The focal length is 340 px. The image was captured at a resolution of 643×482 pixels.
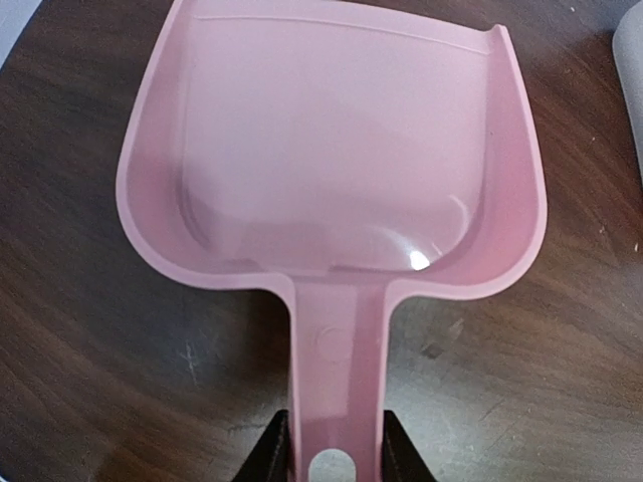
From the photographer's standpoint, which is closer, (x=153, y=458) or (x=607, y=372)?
(x=153, y=458)

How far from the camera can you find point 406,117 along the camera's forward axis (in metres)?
0.12

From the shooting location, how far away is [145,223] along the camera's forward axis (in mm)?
94

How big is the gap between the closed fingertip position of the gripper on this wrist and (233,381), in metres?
0.05

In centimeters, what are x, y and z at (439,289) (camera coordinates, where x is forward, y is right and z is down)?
(9.1, 3.1, 1.1)

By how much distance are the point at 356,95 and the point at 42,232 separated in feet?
0.47

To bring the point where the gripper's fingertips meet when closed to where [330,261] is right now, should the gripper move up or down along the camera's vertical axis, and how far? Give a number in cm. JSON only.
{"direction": "up", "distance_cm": 4.9}

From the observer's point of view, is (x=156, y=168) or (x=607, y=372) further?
(x=607, y=372)

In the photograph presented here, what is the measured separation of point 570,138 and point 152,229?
0.625 ft

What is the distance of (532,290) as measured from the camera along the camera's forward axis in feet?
0.45

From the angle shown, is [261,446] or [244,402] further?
[244,402]

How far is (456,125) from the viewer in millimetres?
127

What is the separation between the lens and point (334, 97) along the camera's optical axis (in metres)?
0.12

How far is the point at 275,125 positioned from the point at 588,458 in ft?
0.88

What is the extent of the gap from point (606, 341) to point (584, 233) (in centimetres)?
6.8

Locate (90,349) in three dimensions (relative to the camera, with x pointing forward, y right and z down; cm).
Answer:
(11.4, -10.0, 4.1)

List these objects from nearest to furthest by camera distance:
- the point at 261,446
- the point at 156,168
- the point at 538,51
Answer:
the point at 261,446, the point at 156,168, the point at 538,51

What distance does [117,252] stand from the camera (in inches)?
4.49

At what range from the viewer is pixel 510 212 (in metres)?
0.11

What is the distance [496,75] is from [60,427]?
0.26 meters

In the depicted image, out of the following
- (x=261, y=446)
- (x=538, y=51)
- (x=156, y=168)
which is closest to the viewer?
(x=261, y=446)

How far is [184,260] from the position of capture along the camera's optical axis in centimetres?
10.1

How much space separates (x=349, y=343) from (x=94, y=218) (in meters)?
0.11

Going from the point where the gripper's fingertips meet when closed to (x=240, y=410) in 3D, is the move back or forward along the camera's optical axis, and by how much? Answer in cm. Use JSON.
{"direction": "forward", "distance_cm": 2.9}

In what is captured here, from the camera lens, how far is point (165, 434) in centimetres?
11.9

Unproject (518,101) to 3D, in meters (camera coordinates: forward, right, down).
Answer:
(0.111, 0.075, -0.059)

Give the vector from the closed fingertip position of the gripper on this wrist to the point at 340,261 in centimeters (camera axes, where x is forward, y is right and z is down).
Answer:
(3.1, 0.3, -4.9)
